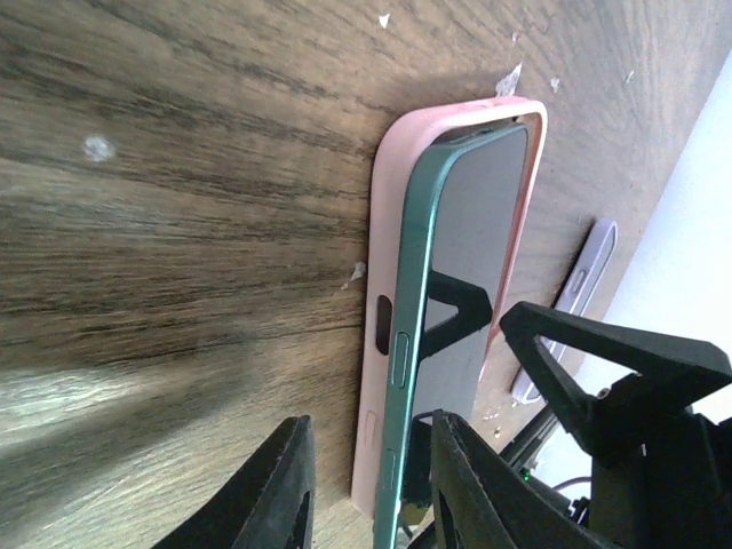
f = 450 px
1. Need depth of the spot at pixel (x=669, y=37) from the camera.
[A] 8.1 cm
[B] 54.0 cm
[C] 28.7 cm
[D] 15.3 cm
[C]
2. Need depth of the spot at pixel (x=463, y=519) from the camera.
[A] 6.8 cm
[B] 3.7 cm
[A]
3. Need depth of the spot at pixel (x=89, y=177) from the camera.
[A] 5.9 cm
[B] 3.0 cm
[A]
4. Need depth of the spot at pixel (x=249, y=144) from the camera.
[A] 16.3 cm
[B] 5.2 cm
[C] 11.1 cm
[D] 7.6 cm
[D]
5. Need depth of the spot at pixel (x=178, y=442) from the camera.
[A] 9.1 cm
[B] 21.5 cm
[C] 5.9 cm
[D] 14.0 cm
[A]
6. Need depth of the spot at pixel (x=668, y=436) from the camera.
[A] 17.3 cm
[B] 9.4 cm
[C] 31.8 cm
[A]
